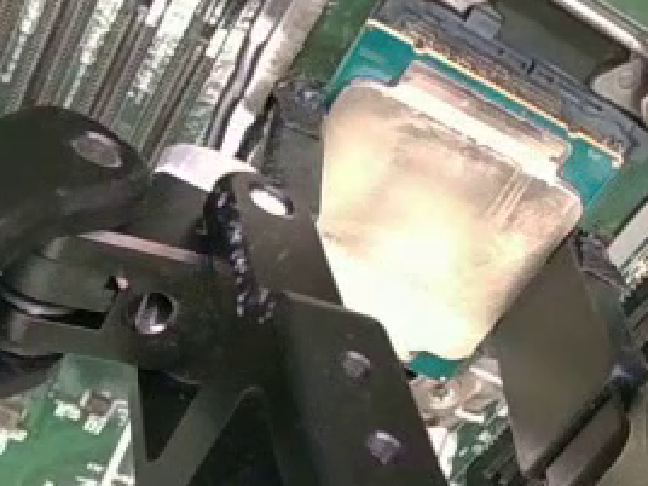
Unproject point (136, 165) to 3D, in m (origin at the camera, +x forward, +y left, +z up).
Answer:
(0.108, 0.021, 0.009)

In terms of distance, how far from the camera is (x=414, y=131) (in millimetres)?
139

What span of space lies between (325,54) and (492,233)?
0.039 metres

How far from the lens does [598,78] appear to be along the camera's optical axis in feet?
0.501

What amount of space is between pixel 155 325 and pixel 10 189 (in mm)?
23

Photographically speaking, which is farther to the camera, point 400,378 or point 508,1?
point 508,1

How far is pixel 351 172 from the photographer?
0.467 ft

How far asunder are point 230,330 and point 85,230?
1.8cm

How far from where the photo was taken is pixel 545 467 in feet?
0.420

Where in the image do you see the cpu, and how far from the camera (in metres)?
[434,213], 0.146 metres

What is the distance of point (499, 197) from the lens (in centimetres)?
14.4

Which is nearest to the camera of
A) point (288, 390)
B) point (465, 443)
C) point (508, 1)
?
point (288, 390)

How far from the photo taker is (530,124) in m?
0.143

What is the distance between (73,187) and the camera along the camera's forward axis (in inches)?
3.89

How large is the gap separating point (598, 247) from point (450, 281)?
24mm

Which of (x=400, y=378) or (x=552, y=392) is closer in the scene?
(x=400, y=378)

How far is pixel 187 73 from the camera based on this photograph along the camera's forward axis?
0.157 meters

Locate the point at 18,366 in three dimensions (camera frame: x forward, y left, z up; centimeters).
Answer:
(9.9, 3.1, -1.3)
